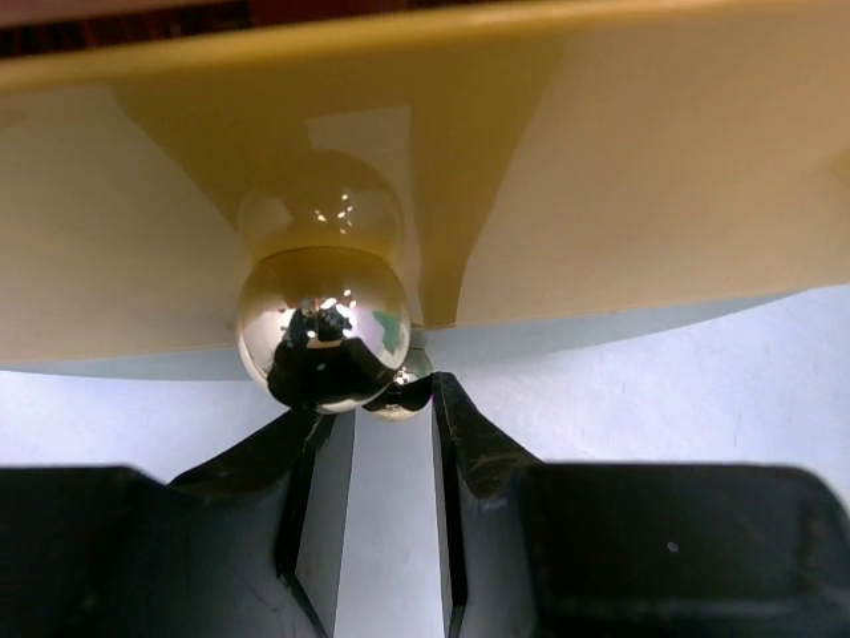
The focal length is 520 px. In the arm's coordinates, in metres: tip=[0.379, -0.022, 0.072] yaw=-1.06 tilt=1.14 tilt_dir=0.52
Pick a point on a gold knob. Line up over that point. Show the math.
Gold knob: pixel (322, 326)
Spot straight below the gripper: (396, 382)
Gap right in the image ≈ -0.009 m
Gap up in the image ≈ -0.001 m
Image right, in the arm's axes = (cos(yaw), sin(yaw)) = (cos(-1.06), sin(-1.06)) = (0.489, -0.872)
Image up, in the arm's axes = (-sin(yaw), cos(yaw)) = (0.872, 0.489)
Move = gap right × image right + gap up × image up = -0.009 × (0.489, -0.872) + (-0.001) × (0.872, 0.489) = (-0.005, 0.007) m
Target = tip + move = (0.379, -0.022) + (-0.005, 0.007) = (0.374, -0.015) m
Distance to move = √((-0.005)² + 0.007²) = 0.009 m
Lined up before moving (within 0.02 m)? 0.009 < 0.02, so yes
